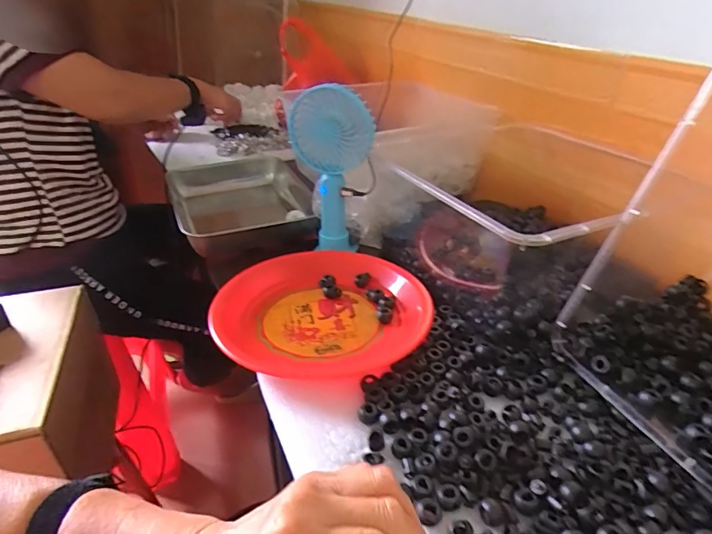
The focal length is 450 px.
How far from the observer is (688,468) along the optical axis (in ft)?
1.11

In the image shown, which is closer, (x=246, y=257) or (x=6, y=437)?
(x=6, y=437)

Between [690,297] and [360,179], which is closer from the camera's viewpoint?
[690,297]

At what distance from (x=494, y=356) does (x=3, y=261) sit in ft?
2.77

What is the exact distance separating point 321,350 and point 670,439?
306mm

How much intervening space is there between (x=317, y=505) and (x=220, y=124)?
946 millimetres

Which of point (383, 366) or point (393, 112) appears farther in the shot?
point (393, 112)

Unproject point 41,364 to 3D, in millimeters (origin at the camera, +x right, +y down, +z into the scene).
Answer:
(-378, 117, 542)

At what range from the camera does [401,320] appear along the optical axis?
19.46 inches

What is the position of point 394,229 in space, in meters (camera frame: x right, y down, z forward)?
(0.056, -0.054, 0.651)

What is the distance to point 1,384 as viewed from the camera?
20.29 inches

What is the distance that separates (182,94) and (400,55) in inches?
16.72

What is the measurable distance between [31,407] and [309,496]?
1.340 ft

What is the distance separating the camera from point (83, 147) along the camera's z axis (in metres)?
0.81

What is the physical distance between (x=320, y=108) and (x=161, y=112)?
0.47 metres

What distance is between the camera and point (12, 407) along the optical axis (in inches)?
19.23

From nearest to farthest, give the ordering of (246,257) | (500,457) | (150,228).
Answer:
1. (500,457)
2. (246,257)
3. (150,228)

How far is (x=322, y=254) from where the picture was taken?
586 mm

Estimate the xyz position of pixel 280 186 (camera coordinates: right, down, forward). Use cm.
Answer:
(-13.7, -14.7, 82.1)

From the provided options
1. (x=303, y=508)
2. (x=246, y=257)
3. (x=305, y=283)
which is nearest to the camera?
(x=303, y=508)

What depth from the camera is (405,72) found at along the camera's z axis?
2.920ft

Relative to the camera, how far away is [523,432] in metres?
0.36

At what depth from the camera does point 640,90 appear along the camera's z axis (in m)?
0.54
